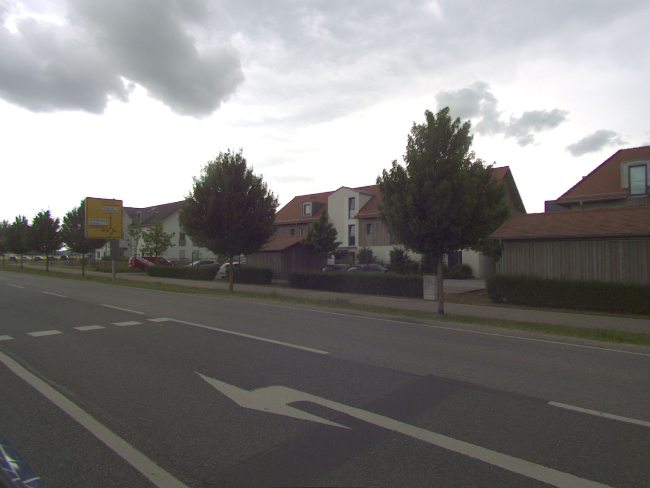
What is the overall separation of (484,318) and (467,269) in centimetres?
1956

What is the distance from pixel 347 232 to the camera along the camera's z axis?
44.0 m

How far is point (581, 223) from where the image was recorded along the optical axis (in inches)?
696

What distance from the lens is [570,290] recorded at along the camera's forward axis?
16089 millimetres

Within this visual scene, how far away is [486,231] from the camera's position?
12179 mm

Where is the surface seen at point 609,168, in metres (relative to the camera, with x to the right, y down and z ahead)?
(21.50, -5.49, 30.87)

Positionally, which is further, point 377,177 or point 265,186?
point 265,186

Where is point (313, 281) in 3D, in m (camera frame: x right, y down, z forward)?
(-0.70, 2.27, 25.28)

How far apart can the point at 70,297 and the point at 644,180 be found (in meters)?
33.9

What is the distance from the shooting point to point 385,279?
71.2ft

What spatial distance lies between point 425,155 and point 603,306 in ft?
29.6

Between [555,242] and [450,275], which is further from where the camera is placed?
[450,275]

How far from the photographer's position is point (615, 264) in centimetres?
1597

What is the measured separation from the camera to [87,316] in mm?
9653

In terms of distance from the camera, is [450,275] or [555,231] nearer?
[555,231]

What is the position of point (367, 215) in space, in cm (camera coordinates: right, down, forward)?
(435, -281, 4165)

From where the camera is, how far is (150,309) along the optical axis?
11388 mm

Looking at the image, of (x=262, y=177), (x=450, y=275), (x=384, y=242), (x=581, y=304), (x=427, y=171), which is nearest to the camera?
(x=427, y=171)

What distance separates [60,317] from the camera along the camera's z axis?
949cm

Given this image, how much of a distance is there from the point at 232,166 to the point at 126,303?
1012 centimetres

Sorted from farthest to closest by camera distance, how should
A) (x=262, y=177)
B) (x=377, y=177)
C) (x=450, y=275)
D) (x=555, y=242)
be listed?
1. (x=450, y=275)
2. (x=262, y=177)
3. (x=555, y=242)
4. (x=377, y=177)

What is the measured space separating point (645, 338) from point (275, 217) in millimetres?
16335

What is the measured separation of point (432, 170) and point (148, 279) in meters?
33.5
